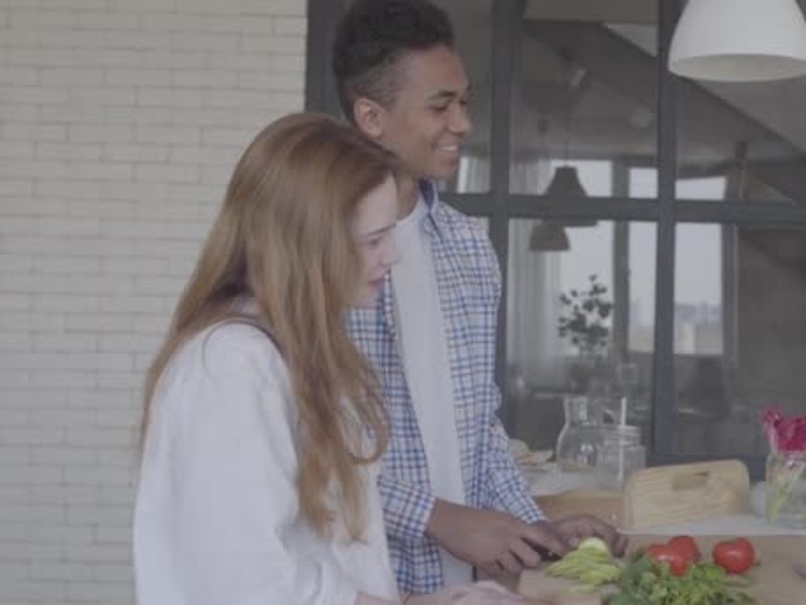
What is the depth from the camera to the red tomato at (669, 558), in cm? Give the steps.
Edge pixels: (649, 545), (687, 571)
Physical size across the line of sight ≈ 6.5 cm
Size in the image = √((687 − 649)² + (571 − 545)²) = 46 px
Focal length ≈ 1370 px
Depth = focal length × physical size ÷ size in the image = 1370 × 6.5 ÷ 46 = 193.6 cm
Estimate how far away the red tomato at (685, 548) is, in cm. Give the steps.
Edge pixels: (670, 538), (700, 559)
Physical size across the line of sight ≈ 5.4 cm
Size in the image = √((700 − 670)² + (559 − 538)²) = 37 px
Depth = focal length × physical size ÷ size in the image = 1370 × 5.4 ÷ 37 = 199.9 cm
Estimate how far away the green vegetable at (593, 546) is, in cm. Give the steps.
Edge pixels: (576, 547), (611, 553)
Physical size across the line of sight ≈ 5.4 cm
Size in the image = √((611 − 576)² + (553 − 547)²) = 36 px
Depth = focal length × physical size ÷ size in the image = 1370 × 5.4 ÷ 36 = 205.5 cm
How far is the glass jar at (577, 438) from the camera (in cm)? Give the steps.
Edge pixels: (581, 396), (574, 472)
Physical size across the line of sight ≈ 18.0 cm
Size in the image = √((581 − 574)² + (472 − 396)²) = 76 px
Depth = focal length × physical size ÷ size in the image = 1370 × 18.0 ÷ 76 = 324.5 cm
